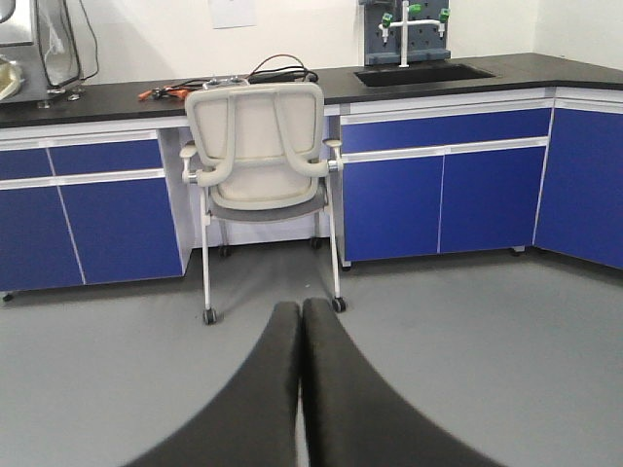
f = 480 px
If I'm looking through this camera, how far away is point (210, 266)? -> Around 215.1cm
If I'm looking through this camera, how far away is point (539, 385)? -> Around 137.5cm
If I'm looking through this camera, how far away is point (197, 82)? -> Around 202.1cm
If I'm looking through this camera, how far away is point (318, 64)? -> Around 230.7cm
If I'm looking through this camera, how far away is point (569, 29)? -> Around 202.1cm
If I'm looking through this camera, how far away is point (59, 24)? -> Around 194.8cm
